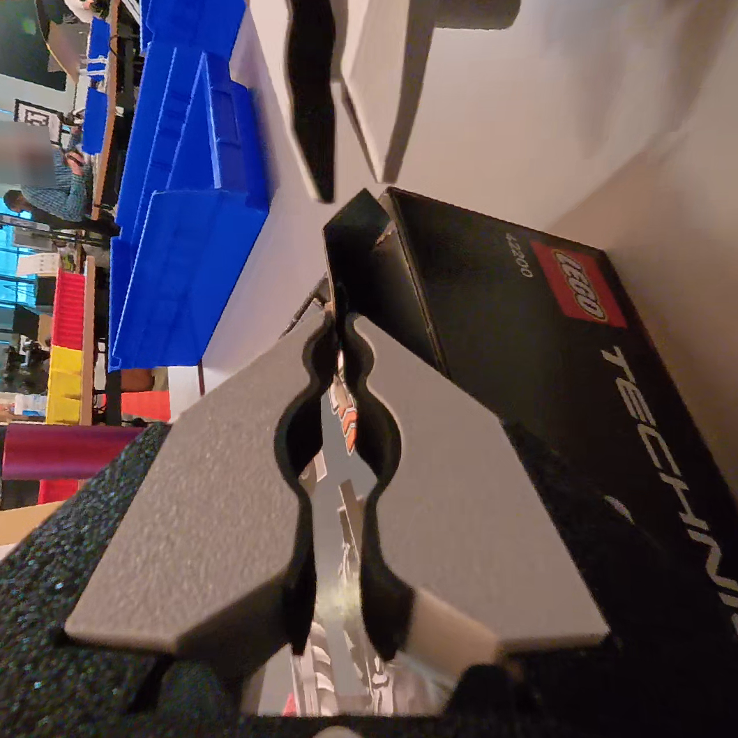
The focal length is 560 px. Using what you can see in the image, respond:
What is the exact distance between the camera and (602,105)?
0.677ft

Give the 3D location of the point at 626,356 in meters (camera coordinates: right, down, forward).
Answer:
(0.074, -0.003, 0.168)

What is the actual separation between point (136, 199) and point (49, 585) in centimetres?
71.7

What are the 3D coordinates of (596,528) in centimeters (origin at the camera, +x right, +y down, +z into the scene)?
(3.1, 2.2, 8.0)

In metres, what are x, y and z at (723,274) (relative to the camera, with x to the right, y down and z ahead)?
(0.100, -0.026, 0.165)

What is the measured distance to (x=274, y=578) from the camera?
0.070m

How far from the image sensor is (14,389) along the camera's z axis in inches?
91.67

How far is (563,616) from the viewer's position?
0.068 m

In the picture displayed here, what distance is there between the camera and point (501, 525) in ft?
0.259

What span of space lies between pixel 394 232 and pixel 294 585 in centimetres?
10.5

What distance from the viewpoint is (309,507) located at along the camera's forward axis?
3.14 inches

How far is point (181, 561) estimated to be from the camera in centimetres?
7.1

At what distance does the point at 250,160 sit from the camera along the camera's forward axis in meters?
0.523

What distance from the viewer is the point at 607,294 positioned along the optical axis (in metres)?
0.184
